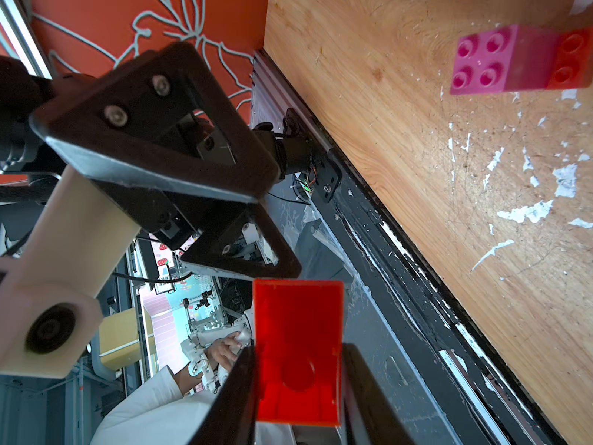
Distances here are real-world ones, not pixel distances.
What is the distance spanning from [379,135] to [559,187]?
18.5cm

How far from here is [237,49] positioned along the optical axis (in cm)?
58.6

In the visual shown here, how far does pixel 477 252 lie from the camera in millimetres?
252

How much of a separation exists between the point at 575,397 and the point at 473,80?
25.9 centimetres

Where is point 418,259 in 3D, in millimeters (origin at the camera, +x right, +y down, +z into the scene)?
(157, 44, 320)

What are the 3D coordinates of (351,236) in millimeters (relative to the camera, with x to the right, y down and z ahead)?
(96, 21, 428)

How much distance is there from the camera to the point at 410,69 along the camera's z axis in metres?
0.269

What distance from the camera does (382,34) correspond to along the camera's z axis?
0.946ft

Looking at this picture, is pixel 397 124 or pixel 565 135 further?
pixel 397 124

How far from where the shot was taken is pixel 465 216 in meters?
0.254

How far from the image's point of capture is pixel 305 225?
1.866 feet

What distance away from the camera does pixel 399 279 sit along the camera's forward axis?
354mm

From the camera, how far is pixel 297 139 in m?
0.455

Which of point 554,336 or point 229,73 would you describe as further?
point 229,73

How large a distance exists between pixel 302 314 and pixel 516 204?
0.231 m

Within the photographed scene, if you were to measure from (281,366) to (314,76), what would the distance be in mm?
433
